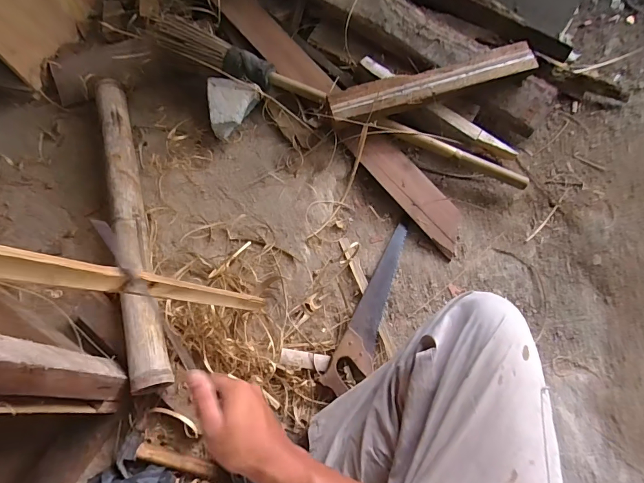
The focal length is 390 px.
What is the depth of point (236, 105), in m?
0.851
